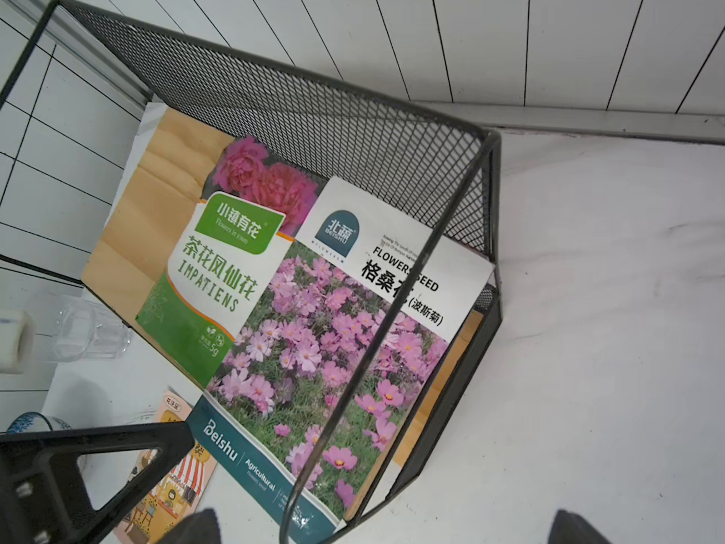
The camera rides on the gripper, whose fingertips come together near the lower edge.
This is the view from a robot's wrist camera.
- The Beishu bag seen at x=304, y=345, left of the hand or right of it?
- left
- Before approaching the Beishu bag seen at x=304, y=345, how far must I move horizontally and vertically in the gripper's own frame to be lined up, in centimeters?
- left by 5 cm / down by 2 cm
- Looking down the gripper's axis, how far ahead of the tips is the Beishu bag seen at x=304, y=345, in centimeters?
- 13 cm
